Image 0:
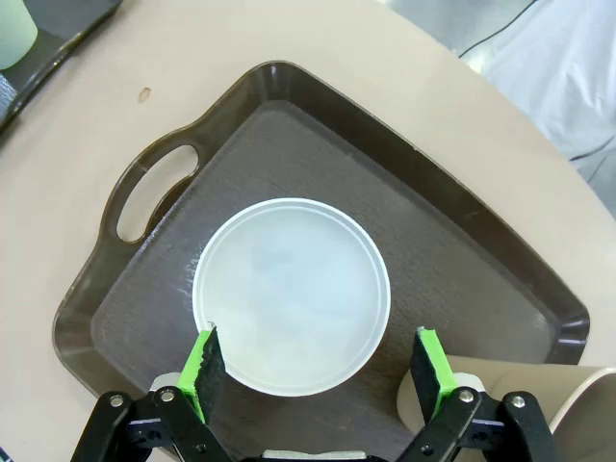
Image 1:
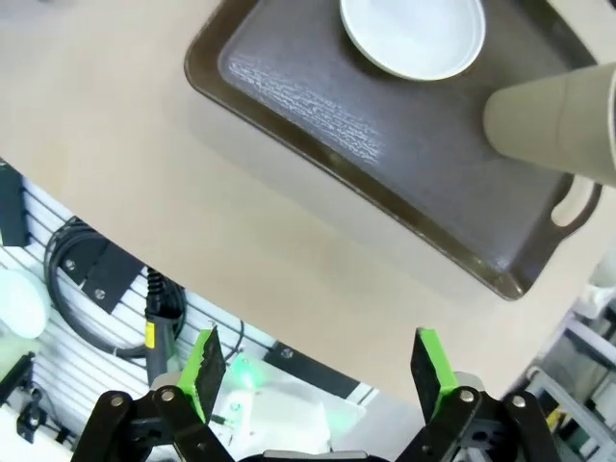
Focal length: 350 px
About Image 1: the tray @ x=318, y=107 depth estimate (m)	0.272
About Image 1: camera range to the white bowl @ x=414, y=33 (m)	0.243
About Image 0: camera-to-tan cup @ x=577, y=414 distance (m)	0.135
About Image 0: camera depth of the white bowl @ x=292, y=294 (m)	0.227
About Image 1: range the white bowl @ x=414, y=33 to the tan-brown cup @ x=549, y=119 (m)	0.129
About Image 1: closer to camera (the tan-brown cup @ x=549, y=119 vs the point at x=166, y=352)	tan-brown cup @ x=549, y=119
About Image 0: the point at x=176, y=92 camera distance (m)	0.260
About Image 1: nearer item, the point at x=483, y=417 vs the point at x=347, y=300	point at x=483, y=417
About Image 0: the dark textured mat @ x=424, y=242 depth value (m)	0.264
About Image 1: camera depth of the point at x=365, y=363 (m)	0.351
